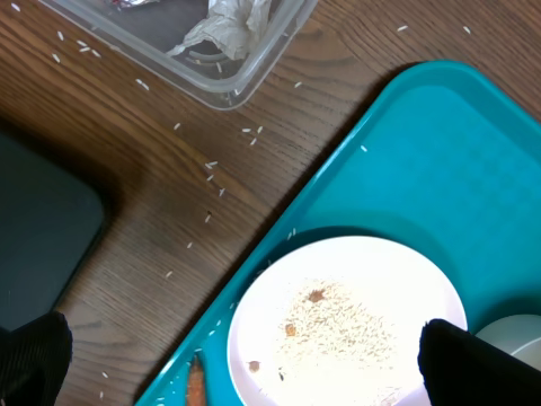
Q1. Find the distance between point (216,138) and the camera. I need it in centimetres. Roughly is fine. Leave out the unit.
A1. 27

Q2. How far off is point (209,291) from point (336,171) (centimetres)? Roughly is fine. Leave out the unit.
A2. 14

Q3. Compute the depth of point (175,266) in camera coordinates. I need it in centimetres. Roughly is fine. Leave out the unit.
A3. 29

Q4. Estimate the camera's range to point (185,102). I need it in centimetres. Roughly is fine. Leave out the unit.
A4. 26

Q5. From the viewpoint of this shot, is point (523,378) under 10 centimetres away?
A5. Yes

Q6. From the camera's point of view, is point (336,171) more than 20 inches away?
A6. No

